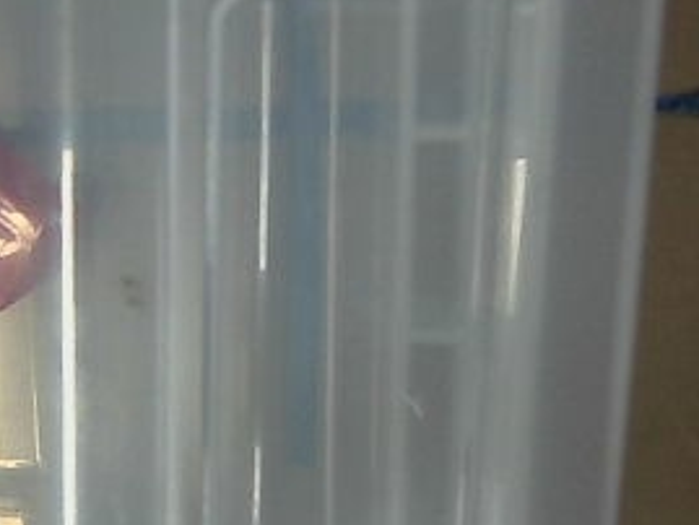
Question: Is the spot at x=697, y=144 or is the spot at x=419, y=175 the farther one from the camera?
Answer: spot at x=697, y=144

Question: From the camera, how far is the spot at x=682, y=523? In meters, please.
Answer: 0.348

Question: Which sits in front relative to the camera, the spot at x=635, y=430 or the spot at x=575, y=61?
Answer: spot at x=575, y=61

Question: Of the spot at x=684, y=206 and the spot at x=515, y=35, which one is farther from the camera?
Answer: spot at x=684, y=206

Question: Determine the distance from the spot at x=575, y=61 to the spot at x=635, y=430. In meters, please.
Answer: 0.215

